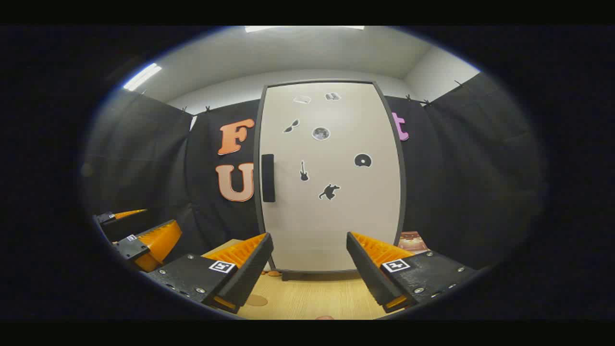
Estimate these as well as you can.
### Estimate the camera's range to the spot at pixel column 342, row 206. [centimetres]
It's 35.5cm away.

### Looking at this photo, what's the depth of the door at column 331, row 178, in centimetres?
Around 35.4cm.

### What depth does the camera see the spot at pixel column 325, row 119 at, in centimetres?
The camera is 34.5cm from the spot at pixel column 325, row 119.

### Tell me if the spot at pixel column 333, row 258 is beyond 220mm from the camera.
yes

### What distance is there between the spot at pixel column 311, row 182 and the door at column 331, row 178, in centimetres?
The distance is about 5.1cm.

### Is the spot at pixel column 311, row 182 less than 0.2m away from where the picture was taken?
no

